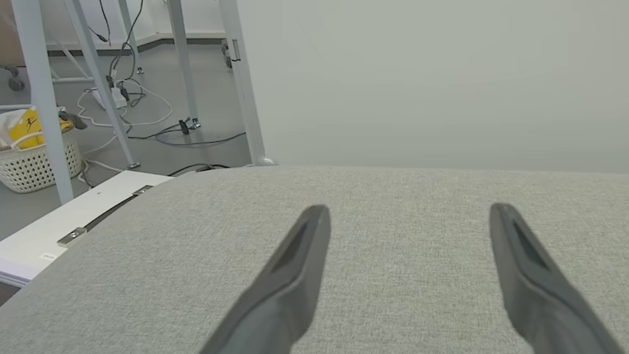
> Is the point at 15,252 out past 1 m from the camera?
No
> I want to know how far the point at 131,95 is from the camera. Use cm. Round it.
Around 227 cm
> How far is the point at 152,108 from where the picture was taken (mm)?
Around 2048 mm
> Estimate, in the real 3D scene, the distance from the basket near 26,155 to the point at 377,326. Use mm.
Around 1443 mm
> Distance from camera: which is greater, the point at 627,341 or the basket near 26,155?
The basket near 26,155
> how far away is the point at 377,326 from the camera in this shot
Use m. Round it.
Around 0.26 m
